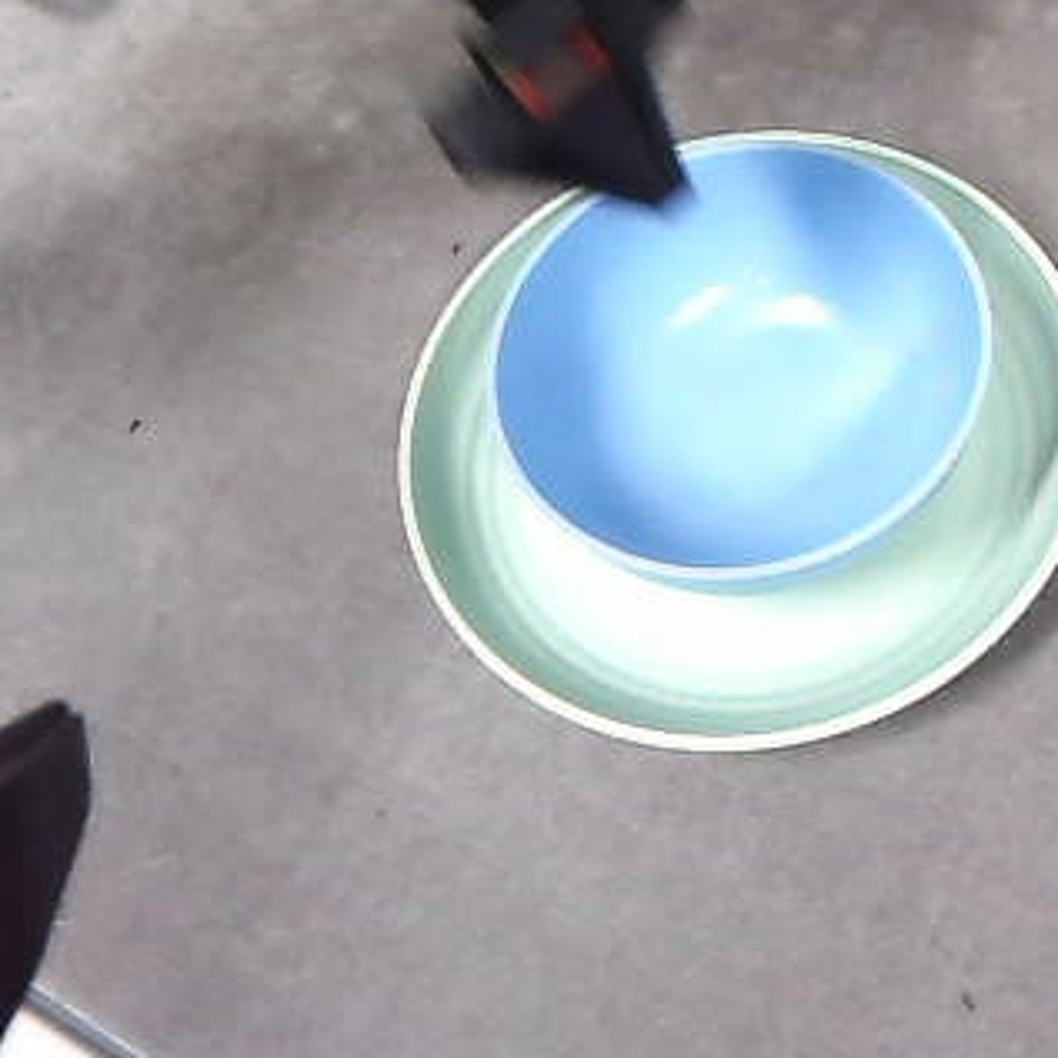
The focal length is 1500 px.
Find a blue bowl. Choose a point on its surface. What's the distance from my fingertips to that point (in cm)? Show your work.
Where the fingertips would meet: at (649, 747), depth: about 12.3 cm
Blue bowl: at (739, 375), depth: about 46.3 cm
Ahead = object depth - fingertip depth = 46.3 - 12.3 = 34.0 cm
Right of the fingertips: about 3.0 cm
Down from the fingertips: about -3.3 cm
Straight-line distance = sqrt(ahead^2 + right^2 + down^2) = sqrt(34.0^2 + 3.0^2 + (-3.3)^2) = 34.3 cm
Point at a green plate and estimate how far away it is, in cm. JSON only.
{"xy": [629, 655], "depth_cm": 42.5}
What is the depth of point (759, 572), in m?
0.373
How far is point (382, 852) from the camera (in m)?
0.412
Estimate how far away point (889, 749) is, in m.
0.398
